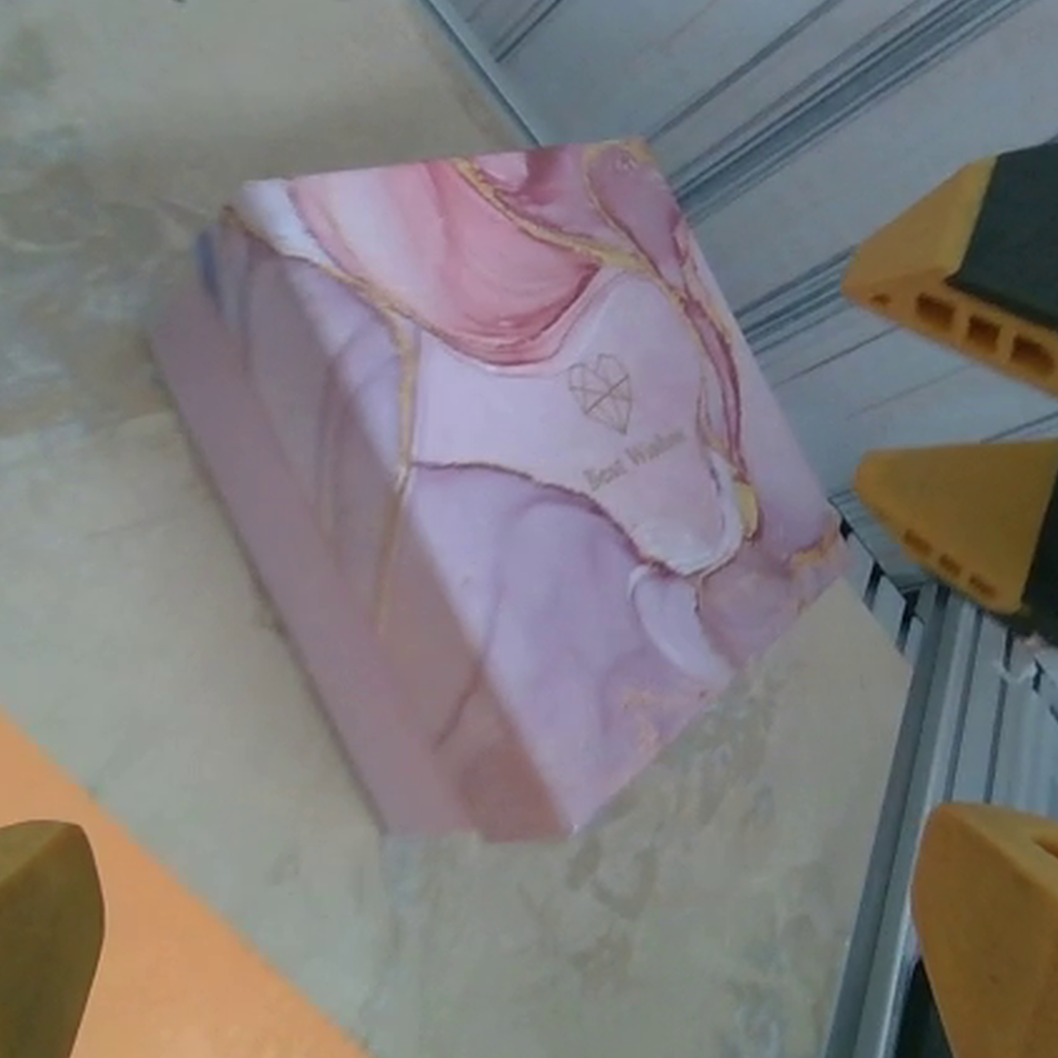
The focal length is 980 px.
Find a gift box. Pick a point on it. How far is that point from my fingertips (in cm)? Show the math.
Where the fingertips would meet: at (497, 854), depth ≈ 9.4 cm
Gift box: at (512, 477), depth ≈ 22.0 cm
Ahead = object depth - fingertip depth = 22.0 - 9.4 = 12.6 cm
Right of the fingertips ≈ 0.5 cm
Down from the fingertips ≈ -3.9 cm
Distance = sqrt(ahead^2 + right^2 + down^2) = sqrt(12.6^2 + 0.5^2 + (-3.9)^2) = 13.2 cm
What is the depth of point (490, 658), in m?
0.199
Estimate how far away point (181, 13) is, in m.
0.293
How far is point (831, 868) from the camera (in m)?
0.364
